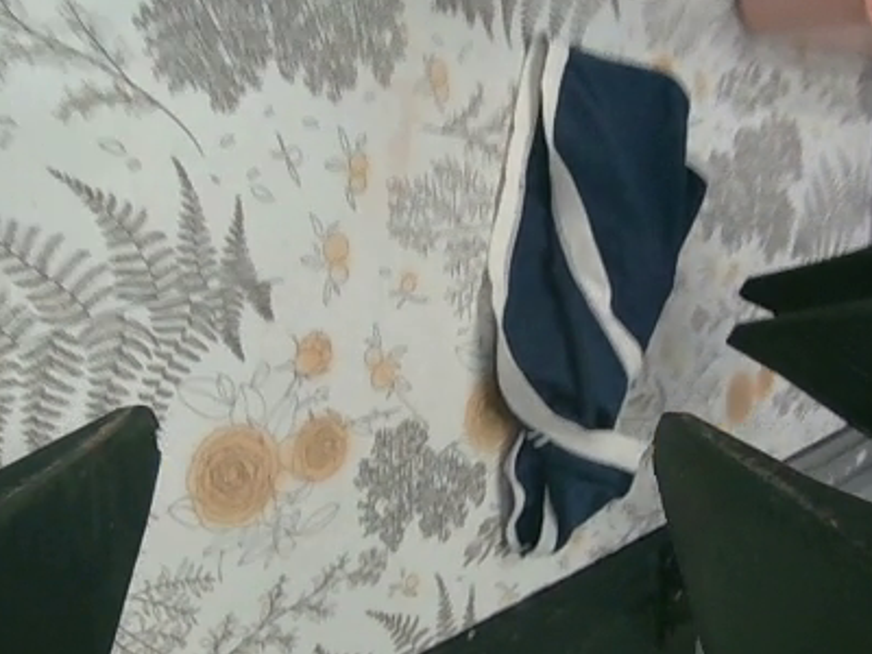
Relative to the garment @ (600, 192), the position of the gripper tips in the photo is lower.
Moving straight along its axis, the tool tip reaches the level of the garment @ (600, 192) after 248mm.
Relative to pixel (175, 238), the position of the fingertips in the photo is lower.
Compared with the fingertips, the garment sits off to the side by 95mm to the right.
